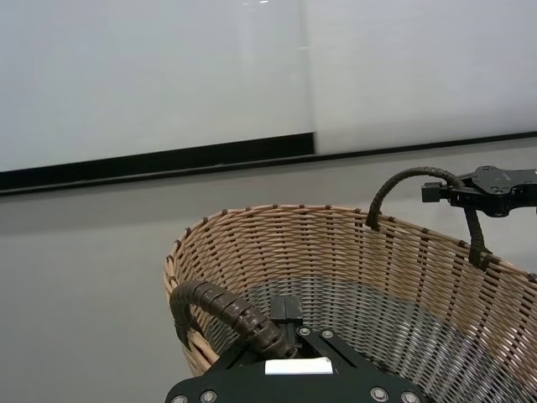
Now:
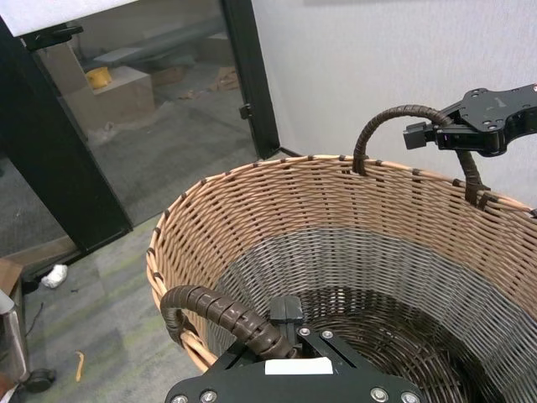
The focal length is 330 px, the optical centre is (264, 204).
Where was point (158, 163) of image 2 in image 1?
hidden
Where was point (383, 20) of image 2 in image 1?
hidden
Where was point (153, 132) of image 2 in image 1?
hidden
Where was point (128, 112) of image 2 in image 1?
hidden
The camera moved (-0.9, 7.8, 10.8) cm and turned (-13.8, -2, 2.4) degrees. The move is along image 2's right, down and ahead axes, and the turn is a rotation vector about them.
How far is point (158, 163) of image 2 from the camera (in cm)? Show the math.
Same point in image 1: hidden, so can't triangulate
Estimated depth ≈ 187.9 cm
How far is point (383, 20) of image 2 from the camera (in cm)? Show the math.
Same point in image 1: hidden, so can't triangulate
Estimated depth ≈ 115.9 cm
